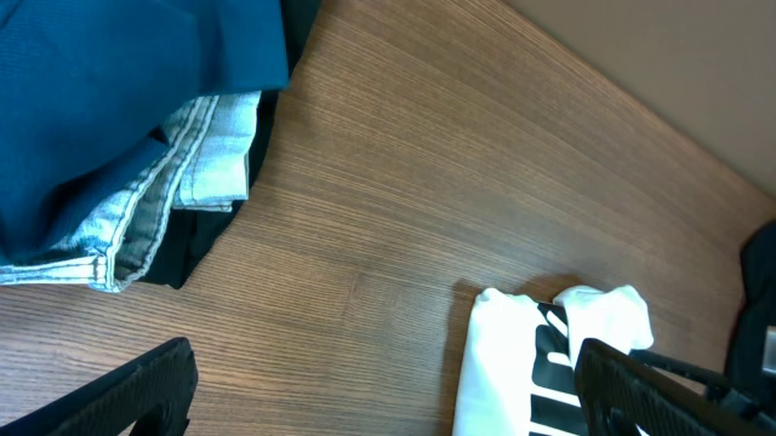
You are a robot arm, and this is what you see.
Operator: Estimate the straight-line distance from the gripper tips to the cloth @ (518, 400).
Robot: 271 millimeters
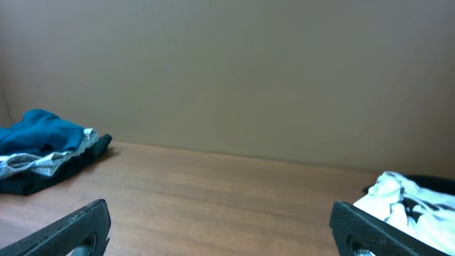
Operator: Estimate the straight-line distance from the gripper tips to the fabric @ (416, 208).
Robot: 449 millimeters
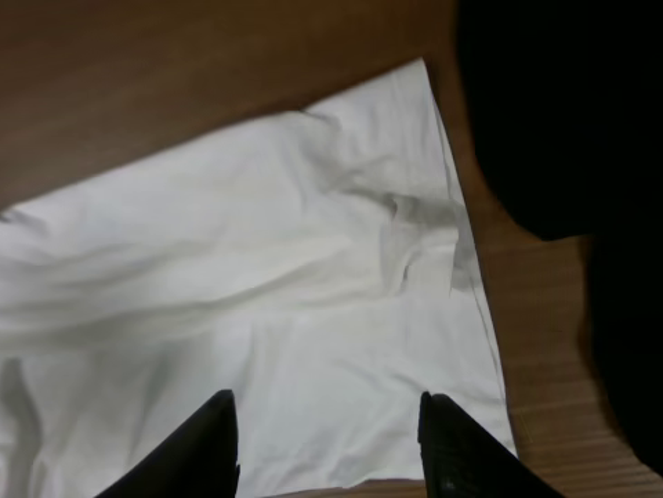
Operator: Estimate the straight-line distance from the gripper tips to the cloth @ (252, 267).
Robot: 287 millimeters
